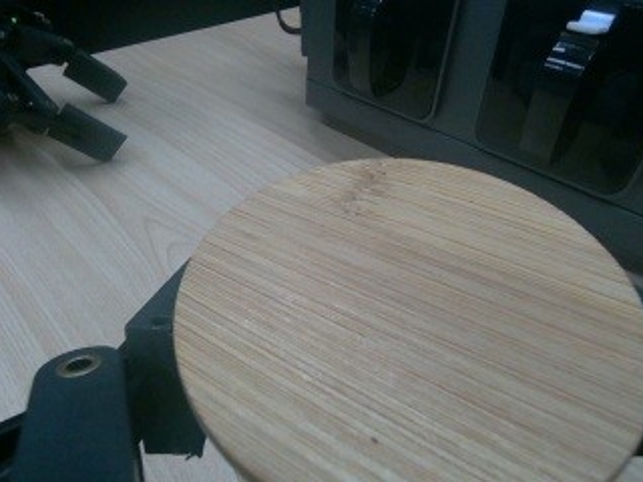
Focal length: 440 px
1. Looking at this photo, is pixel (491, 31) farther from the camera than pixel (577, 380)?
Yep
2. Looking at this photo, is pixel (433, 59) farther from the camera than the lid located at (414, 324)?
Yep
3. Looking at this photo, is pixel (189, 43) farther from the camera than pixel (55, 109)?
Yep
4. Looking at this photo, is pixel (324, 81) farther from the camera than pixel (507, 374)?
Yep
5. What is the distance between pixel (324, 81) and the lid located at (414, 324), measured point to point (centimetres)?
24.8
